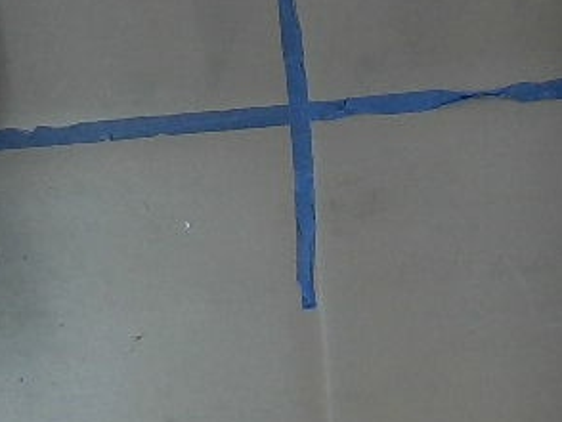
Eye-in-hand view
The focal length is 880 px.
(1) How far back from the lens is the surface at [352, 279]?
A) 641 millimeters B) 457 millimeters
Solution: B) 457 millimeters
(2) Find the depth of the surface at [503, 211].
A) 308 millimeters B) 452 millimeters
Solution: B) 452 millimeters
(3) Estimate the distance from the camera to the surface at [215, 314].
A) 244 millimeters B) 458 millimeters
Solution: B) 458 millimeters
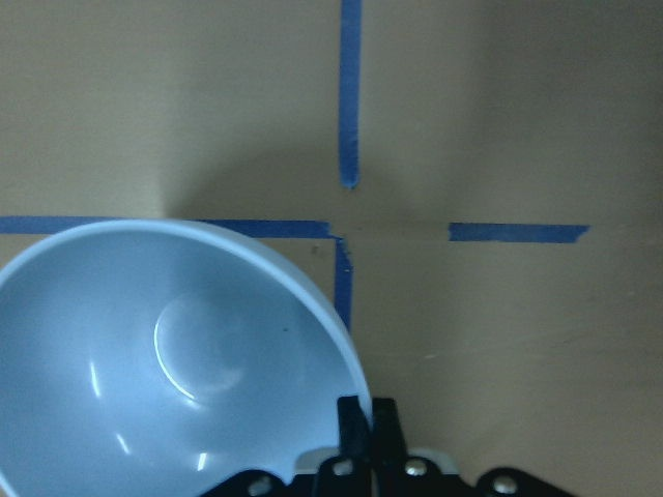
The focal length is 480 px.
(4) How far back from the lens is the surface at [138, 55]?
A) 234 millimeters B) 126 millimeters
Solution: A) 234 millimeters
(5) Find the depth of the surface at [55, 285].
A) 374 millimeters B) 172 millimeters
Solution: B) 172 millimeters
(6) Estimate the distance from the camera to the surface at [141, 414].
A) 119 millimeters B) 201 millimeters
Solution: B) 201 millimeters
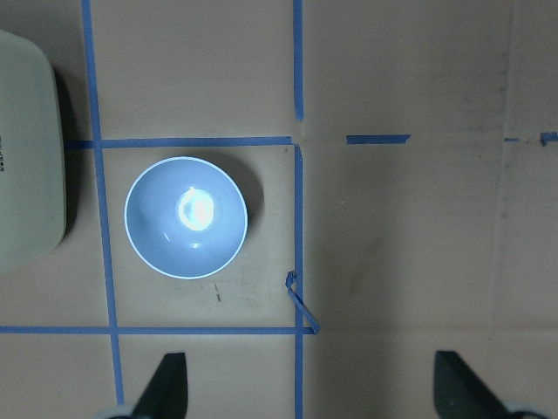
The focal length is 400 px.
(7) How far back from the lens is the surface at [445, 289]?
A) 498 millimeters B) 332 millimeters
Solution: A) 498 millimeters
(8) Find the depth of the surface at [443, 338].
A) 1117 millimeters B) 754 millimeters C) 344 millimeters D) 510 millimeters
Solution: D) 510 millimeters
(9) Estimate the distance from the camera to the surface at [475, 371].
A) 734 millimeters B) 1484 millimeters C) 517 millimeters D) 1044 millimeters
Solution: C) 517 millimeters
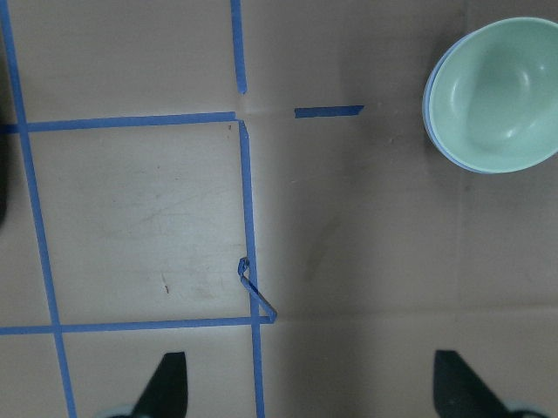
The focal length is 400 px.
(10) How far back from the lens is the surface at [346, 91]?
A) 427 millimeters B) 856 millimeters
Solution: A) 427 millimeters
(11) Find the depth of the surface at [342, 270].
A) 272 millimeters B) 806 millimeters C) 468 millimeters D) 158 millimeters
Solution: C) 468 millimeters
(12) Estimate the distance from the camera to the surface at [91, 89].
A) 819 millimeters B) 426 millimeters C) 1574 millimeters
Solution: B) 426 millimeters
